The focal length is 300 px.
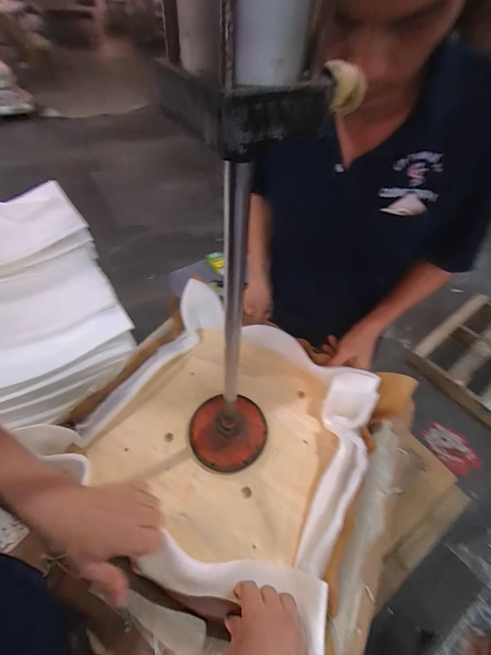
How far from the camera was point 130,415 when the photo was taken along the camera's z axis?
0.591 meters

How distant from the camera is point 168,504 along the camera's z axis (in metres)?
0.491

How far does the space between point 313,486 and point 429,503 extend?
127.7cm

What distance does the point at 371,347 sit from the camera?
0.615 m

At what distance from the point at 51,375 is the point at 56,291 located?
370 millimetres

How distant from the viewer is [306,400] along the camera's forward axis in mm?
636

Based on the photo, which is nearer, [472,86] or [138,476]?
[472,86]

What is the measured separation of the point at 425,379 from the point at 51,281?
211.5cm

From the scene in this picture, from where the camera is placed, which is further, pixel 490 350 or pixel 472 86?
pixel 490 350

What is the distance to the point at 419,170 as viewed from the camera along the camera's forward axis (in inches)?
17.03

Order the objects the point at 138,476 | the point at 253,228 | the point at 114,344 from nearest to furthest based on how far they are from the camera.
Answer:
the point at 138,476 → the point at 253,228 → the point at 114,344

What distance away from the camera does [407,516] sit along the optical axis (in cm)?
139.2

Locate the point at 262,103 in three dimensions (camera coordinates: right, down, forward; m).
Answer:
(0.009, -0.111, 0.150)

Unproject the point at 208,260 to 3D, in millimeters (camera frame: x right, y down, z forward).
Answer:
(-190, -343, 1557)

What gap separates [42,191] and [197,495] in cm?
168.5

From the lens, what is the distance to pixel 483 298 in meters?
2.306

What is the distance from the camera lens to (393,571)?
1232 mm

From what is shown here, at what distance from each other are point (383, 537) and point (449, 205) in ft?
4.665

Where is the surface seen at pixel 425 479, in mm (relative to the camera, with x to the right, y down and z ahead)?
(891, 749, 1496)

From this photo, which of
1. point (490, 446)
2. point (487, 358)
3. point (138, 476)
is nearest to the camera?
point (138, 476)

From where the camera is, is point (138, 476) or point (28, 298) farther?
point (28, 298)

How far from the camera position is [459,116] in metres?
0.392

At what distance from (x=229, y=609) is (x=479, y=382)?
6.632ft
